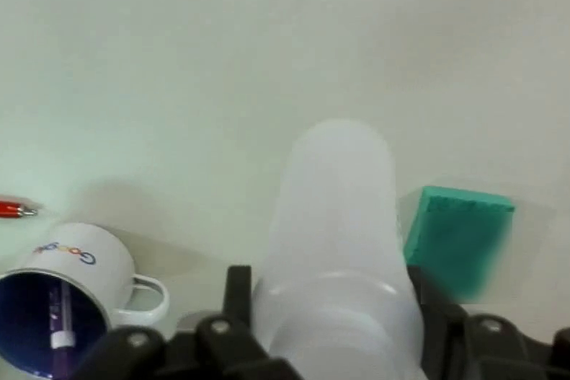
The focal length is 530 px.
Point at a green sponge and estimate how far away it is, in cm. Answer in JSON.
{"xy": [457, 241], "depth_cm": 39.6}
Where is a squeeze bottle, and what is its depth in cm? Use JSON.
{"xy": [338, 195], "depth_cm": 19.5}
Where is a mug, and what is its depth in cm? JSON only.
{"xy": [96, 270], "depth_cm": 38.5}
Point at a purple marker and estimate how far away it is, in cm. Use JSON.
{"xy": [62, 332], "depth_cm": 39.4}
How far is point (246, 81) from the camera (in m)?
0.369
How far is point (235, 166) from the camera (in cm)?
39.9
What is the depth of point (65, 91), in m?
0.386
